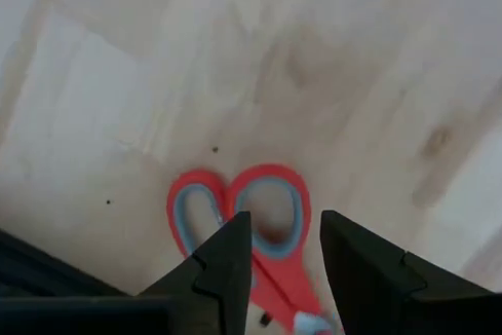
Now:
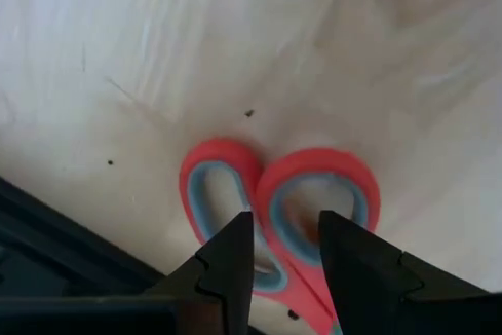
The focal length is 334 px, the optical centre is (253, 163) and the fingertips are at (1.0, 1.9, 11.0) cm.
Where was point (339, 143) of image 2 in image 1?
[278, 161]
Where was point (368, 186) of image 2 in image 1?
[300, 188]
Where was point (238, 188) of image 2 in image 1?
[211, 203]
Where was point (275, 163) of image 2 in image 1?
[237, 179]
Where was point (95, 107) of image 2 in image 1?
[100, 158]
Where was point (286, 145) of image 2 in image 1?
[242, 166]
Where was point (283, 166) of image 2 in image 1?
[242, 180]
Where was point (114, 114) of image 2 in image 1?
[115, 162]
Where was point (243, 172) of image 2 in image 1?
[215, 189]
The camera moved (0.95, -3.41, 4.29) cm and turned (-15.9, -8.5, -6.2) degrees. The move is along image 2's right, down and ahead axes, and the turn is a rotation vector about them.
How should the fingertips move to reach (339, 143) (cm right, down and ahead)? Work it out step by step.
Same point in image 1: (278, 161)
Lens distortion: small
With the camera's turn undone = (278, 161) rotated by (15.9, 8.5, 6.2) degrees = (336, 70)
Disparity in y = 70 - 143 = -73 px
Pixels from centre = 70 - 163 = -93 px
Depth = (focal length × move down - pixels from centre × move ahead) / disparity = (334 × (-3.41) - (-93) × 4.29) / (-73) = (-1138.94 - (-398.97)) / (-73) = -739.97 / (-73) = 10.1 cm
Right of the camera = (x - centre x) × depth / focal length = (339 - 253) × 10.1 / 334 = 2.6 cm
Down from the camera = (y - centre y) × depth / focal length = (143 - 163) × 10.1 / 334 = -0.6 cm
Offset = (right, down, depth) - fingertips = (2.6, -0.6, 10.1) - (1.0, 1.9, 11.0) = (1.6, -2.5, -0.9) cm
Between the fingers? no
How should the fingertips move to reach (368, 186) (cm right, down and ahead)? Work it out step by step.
Same point in image 1: (300, 188)
Lens distortion: small
With the camera's turn undone = (300, 188) rotated by (15.9, 8.5, 6.2) degrees = (355, 102)
Disparity in y = 102 - 186 = -84 px
Pixels from centre = 102 - 163 = -61 px
Depth = (focal length × move down - pixels from centre × move ahead) / disparity = (334 × (-3.41) - (-61) × 4.29) / (-84) = (-1138.94 - (-261.69)) / (-84) = -877.25 / (-84) = 10.4 cm
Right of the camera = (x - centre x) × depth / focal length = (368 - 253) × 10.4 / 334 = 3.6 cm
Down from the camera = (y - centre y) × depth / focal length = (186 - 163) × 10.4 / 334 = 0.7 cm
Offset = (right, down, depth) - fingertips = (3.6, 0.7, 10.4) - (1.0, 1.9, 11.0) = (2.6, -1.2, -0.6) cm
Between the fingers? maybe
